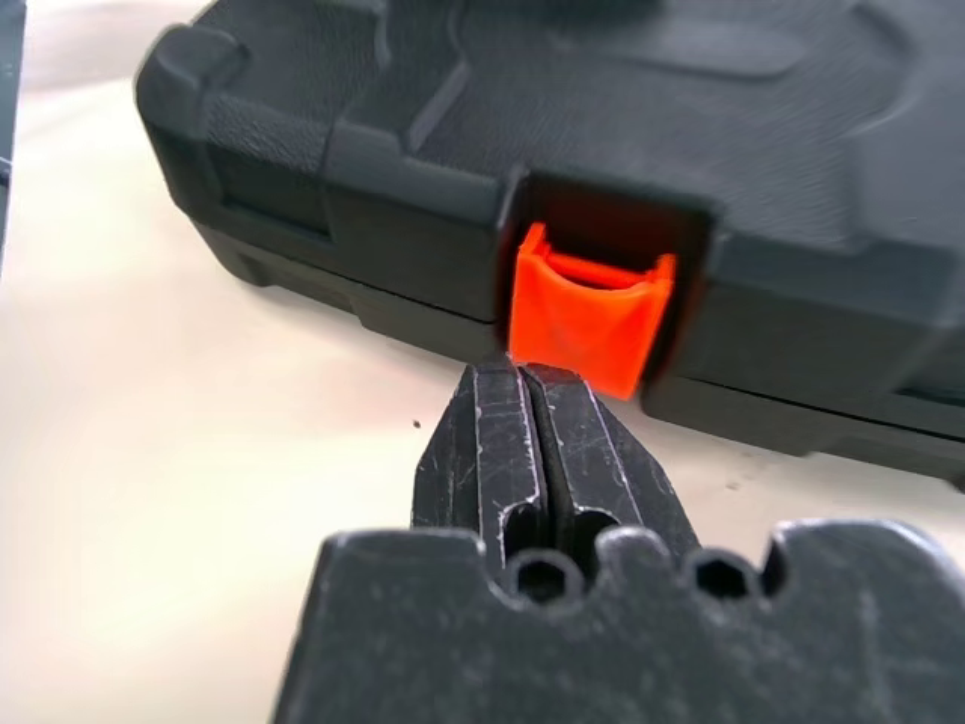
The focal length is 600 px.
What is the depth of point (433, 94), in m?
0.118
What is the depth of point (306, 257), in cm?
13.9
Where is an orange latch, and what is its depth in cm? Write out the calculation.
Position in the image: (584, 317)
Edge pixels: (513, 294), (658, 329)
Span in the image = √((658 − 513)² + (329 − 294)²) = 149 px
Real span ≈ 2.8 cm
Depth = focal length × real span ÷ span in the image = 600 × 2.8 ÷ 149 = 11.3 cm
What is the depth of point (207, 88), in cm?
12.4
